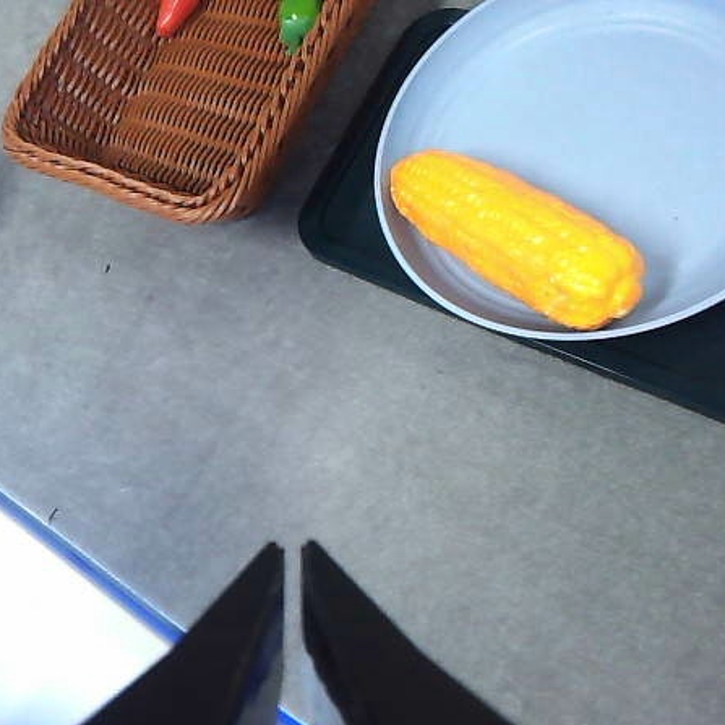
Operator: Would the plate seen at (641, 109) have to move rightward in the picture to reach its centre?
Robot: no
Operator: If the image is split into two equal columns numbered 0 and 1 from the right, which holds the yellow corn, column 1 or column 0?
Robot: column 0
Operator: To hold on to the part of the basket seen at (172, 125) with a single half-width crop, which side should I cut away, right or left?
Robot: right
